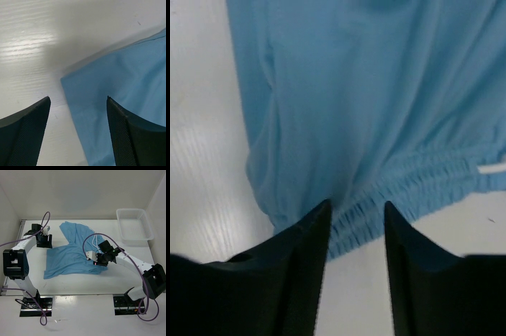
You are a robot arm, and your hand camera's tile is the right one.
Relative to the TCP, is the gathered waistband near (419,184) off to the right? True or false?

true

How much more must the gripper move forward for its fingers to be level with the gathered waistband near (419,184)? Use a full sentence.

The gripper's remaining advance to be level with the gathered waistband near (419,184) is 37 mm.

